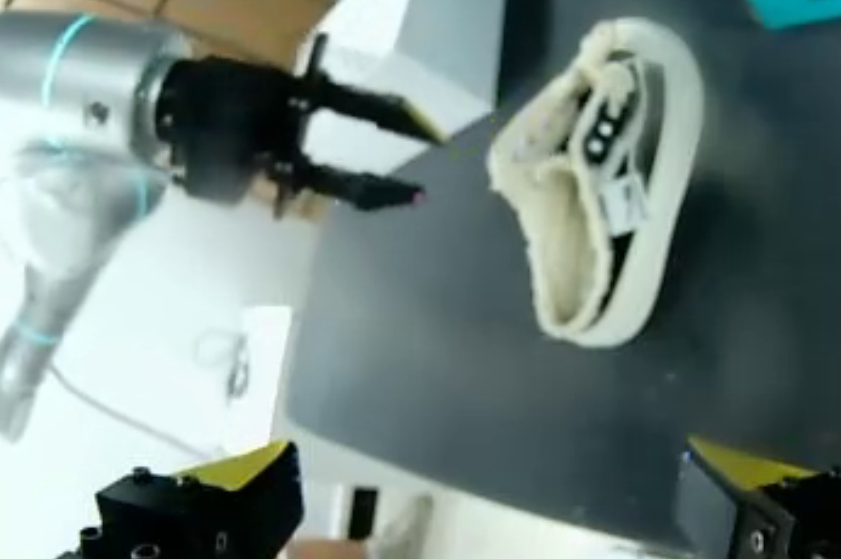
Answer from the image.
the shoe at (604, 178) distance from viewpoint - 315 millimeters.
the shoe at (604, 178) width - 144 millimeters.
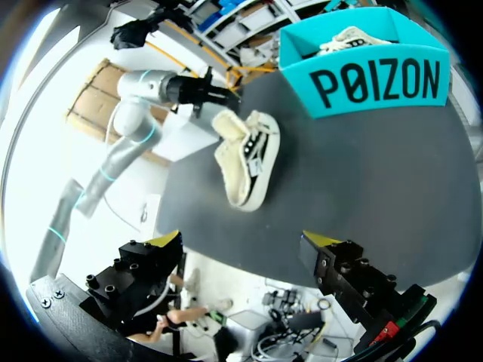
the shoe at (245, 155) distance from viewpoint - 323 millimeters.
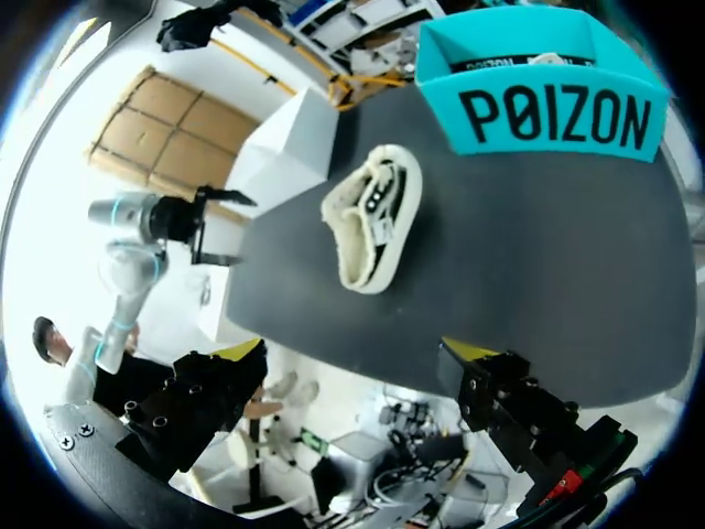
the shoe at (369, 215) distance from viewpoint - 310 millimeters.
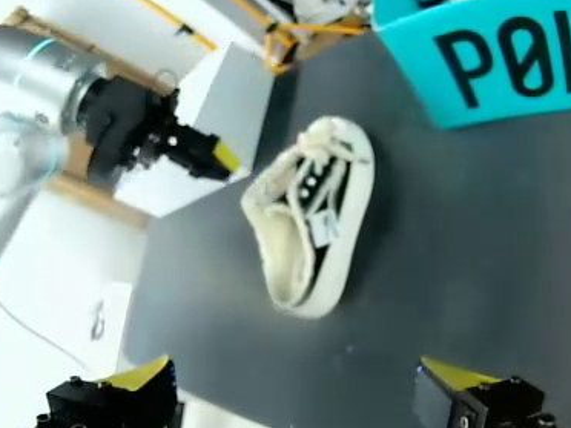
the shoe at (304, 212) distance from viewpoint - 321 millimeters.
